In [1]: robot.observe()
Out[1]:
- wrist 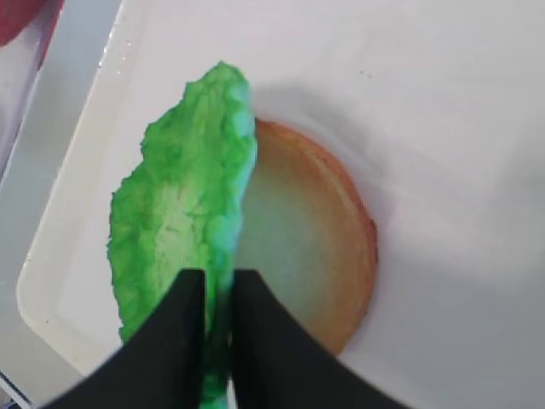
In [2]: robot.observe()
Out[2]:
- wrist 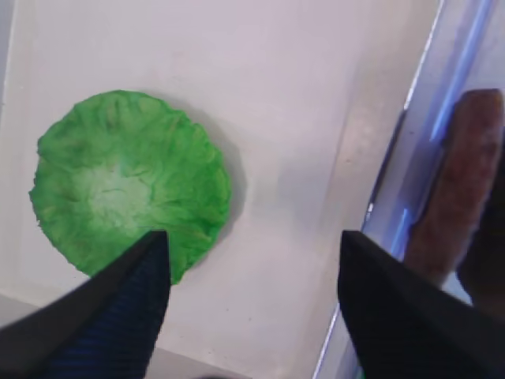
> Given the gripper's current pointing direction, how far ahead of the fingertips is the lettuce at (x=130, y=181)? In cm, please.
10.2 centimetres
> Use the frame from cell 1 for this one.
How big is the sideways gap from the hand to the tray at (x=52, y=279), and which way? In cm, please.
8.4 centimetres to the left
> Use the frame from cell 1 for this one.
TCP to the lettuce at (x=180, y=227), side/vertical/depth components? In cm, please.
1.0 centimetres to the left, then 1.1 centimetres up, then 1.9 centimetres forward
